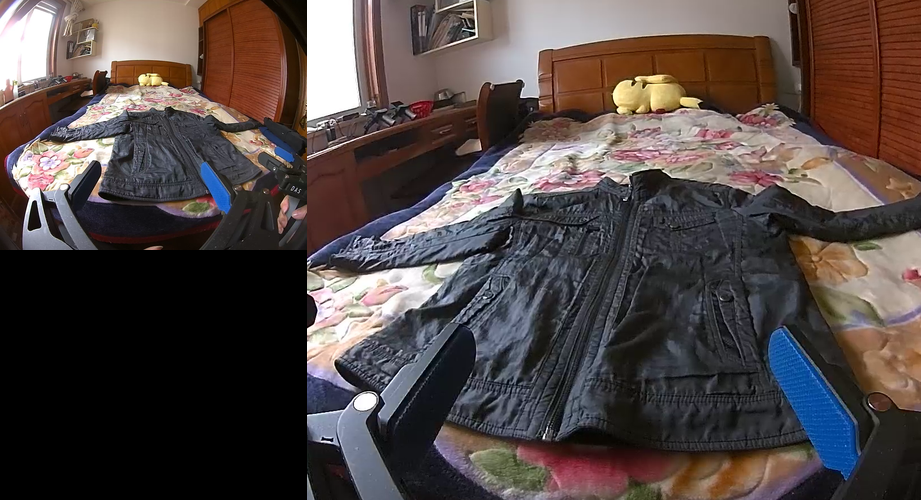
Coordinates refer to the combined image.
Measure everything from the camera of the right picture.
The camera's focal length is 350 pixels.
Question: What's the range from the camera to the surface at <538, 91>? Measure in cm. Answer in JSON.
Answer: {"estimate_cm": 215.0}

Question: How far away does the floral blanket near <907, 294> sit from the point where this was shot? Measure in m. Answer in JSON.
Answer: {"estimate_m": 0.334}

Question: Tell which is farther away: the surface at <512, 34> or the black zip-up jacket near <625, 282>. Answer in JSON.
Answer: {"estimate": "surface at <512, 34>"}

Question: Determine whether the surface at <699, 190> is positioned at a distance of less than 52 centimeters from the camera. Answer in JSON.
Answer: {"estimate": false}

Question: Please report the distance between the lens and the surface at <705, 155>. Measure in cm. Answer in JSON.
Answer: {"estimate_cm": 110.4}

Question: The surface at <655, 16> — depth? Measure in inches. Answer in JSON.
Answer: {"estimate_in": 72.1}

